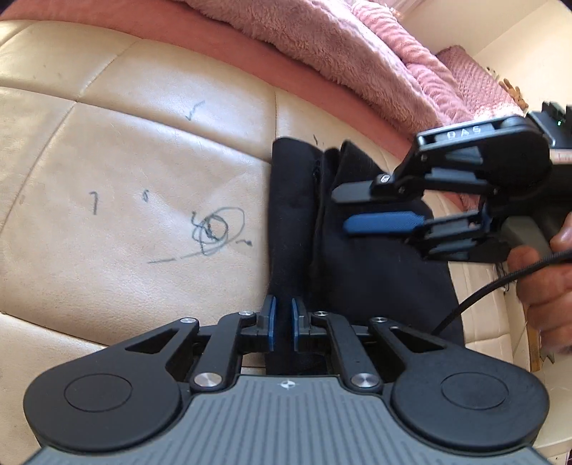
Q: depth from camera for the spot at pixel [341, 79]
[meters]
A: Around 0.376 m.
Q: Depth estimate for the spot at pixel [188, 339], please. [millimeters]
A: Around 82 mm.
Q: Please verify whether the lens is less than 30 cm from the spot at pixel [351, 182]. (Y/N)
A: Y.
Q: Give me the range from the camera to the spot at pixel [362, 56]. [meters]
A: Around 0.362 m.
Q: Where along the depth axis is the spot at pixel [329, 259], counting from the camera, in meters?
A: Around 0.192 m.
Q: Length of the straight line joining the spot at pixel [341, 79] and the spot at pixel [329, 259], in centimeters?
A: Around 33.7 cm.
